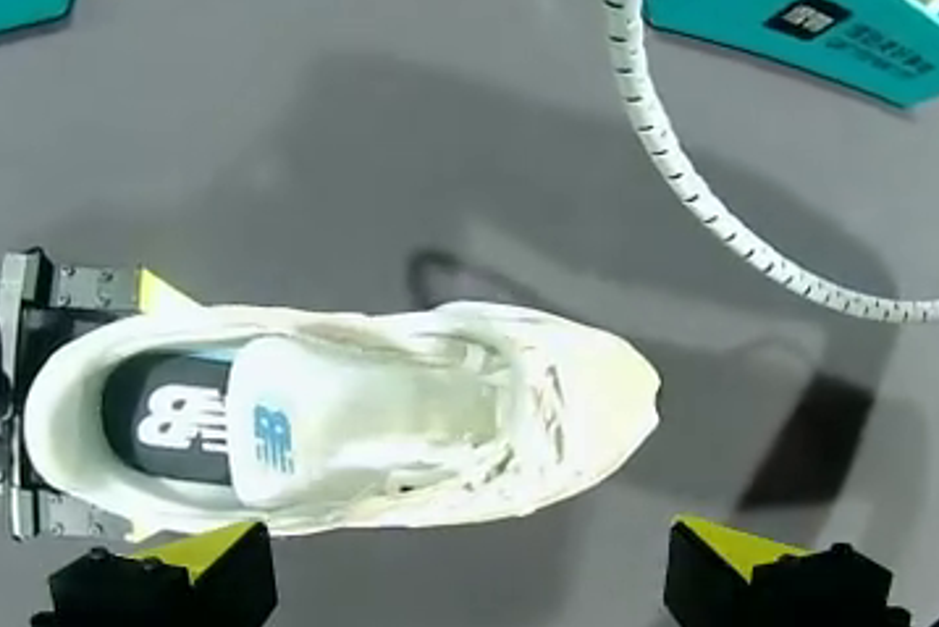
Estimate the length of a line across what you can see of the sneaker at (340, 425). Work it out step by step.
Physical size ≈ 8.1 cm
Edges: (340, 313), (340, 528)
Apparent size = 528 − 313 = 215 px
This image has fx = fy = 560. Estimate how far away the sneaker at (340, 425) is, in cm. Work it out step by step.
Depth = focal length × physical size / apparent size = 560 × 8.1 / 215 = 21.1 cm
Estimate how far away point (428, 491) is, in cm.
20.8
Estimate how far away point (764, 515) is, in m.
0.349
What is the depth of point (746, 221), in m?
0.356
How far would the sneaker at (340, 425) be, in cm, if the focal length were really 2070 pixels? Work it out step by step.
Depth = focal length × physical size / apparent size = 2070 × 8.1 / 215 = 78.0 cm
